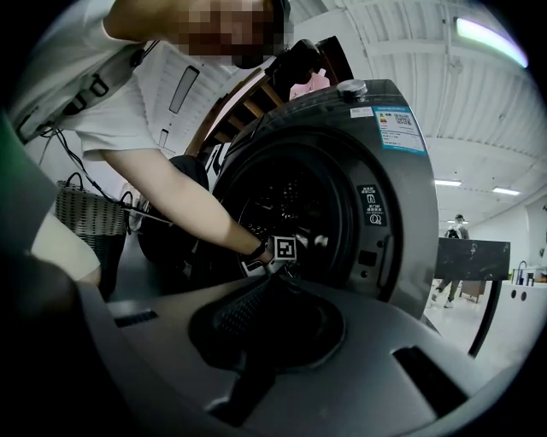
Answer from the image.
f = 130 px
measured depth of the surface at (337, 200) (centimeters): 17.0
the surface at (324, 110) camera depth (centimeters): 21.0
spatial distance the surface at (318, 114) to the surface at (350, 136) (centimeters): 10.2
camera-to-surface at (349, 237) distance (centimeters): 15.7
